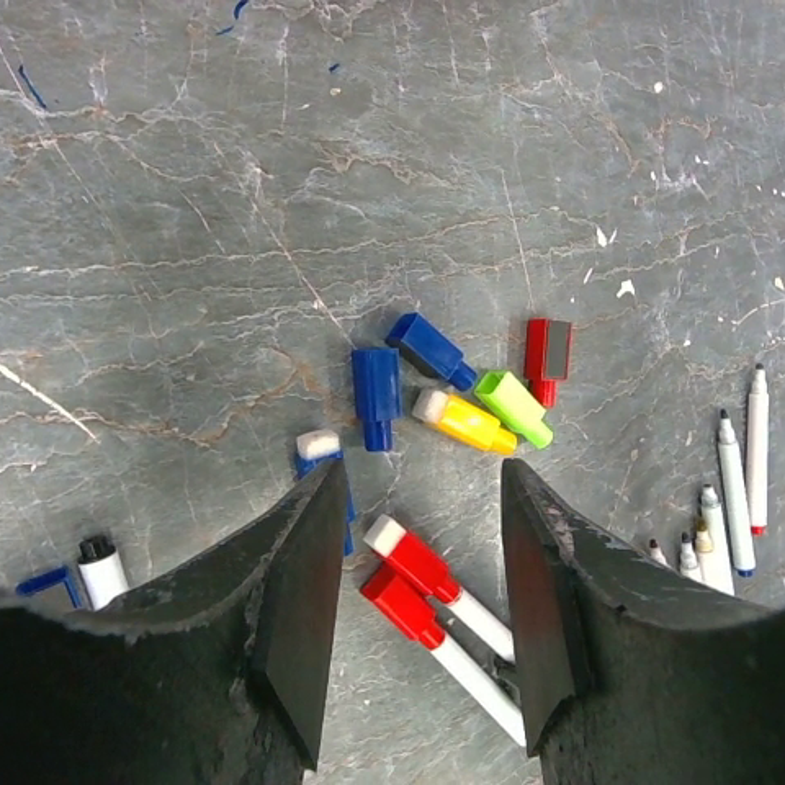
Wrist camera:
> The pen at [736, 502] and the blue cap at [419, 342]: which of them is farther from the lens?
the pen
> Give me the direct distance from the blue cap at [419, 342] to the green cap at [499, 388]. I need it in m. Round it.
about 0.04 m
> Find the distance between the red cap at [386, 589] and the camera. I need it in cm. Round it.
about 21 cm
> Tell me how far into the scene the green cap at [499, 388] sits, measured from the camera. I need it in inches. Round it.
about 9 in
